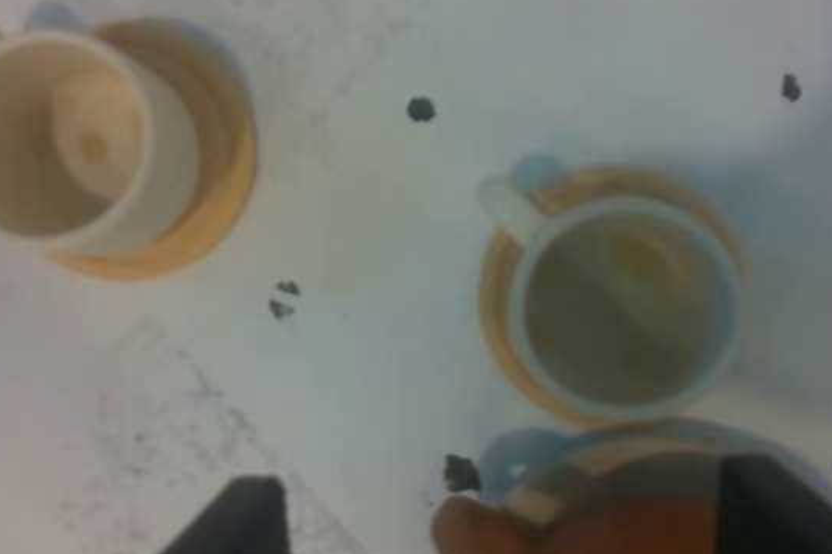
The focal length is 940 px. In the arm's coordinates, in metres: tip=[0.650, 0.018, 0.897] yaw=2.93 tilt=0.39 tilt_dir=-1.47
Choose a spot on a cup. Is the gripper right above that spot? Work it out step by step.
Cup: at (79, 146)
Going straight down, the gripper lands at: (513, 362)
Gap right in the image ≈ -0.122 m
Gap up in the image ≈ 0.059 m
Image right, in the arm's axes = (cos(yaw), sin(yaw)) = (cos(2.93), sin(2.93)) = (-0.978, 0.210)
Image up, in the arm's axes = (-sin(yaw), cos(yaw)) = (-0.210, -0.978)
Move = gap right × image right + gap up × image up = -0.122 × (-0.978, 0.210) + 0.059 × (-0.210, -0.978) = (0.107, -0.083) m
Target = tip + move = (0.650, 0.018) + (0.107, -0.083) = (0.757, -0.065) m
Length of the move = √(0.107² + (-0.083)²) = 0.135 m
Lined up (within 0.02 m)? 0.135 ≥ 0.02, so no
